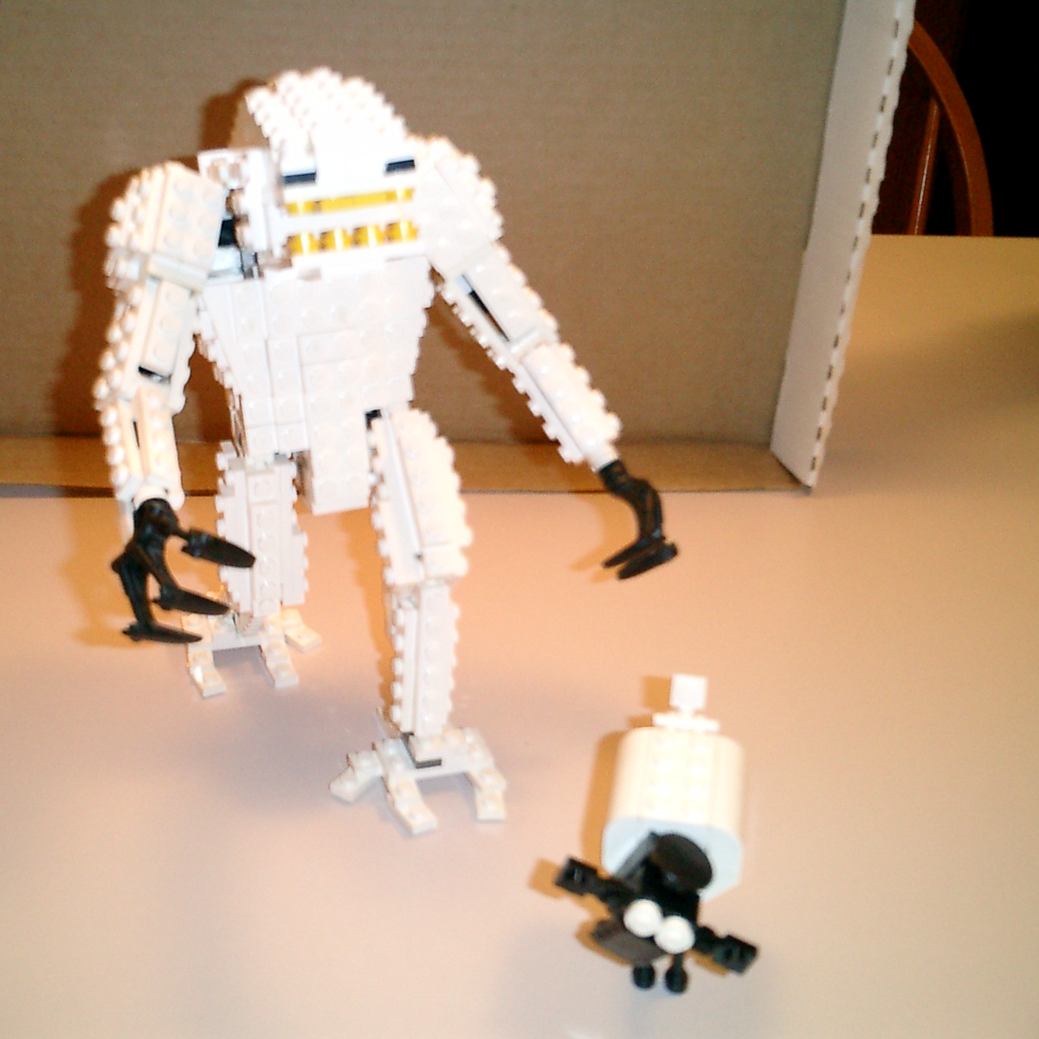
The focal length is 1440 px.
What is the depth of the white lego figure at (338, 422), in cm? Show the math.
Edges: (352, 76), (352, 802)
Actual size ≈ 20.0 cm
Size in the image = 802 − 76 = 726 px
Distance from the camera = focal length × actual size / size in the image = 1440 × 20.0 / 726 = 39.7 cm
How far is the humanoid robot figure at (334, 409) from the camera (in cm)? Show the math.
Edges: (353, 76), (353, 799)
Actual size ≈ 19.9 cm
Size in the image = 799 − 76 = 723 px
Distance from the camera = focal length × actual size / size in the image = 1440 × 19.9 / 723 = 39.6 cm
